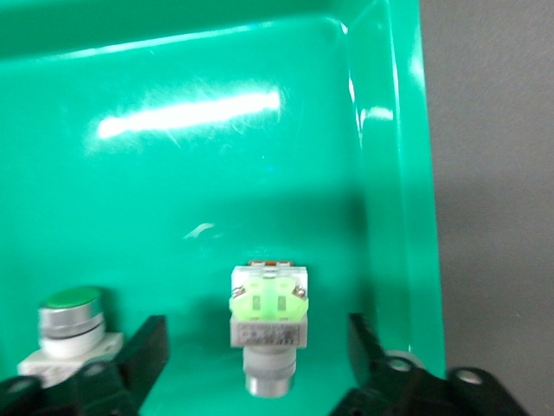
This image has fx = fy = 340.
Of the two, the spot at pixel <499, 333> and the whitish-grey green button at <269, 322>, the one nearest the camera is the whitish-grey green button at <269, 322>.
The z-distance from the camera to the spot at pixel <538, 125> is 17.4 cm.
The depth of the spot at pixel <78, 263> is 18.6 cm.
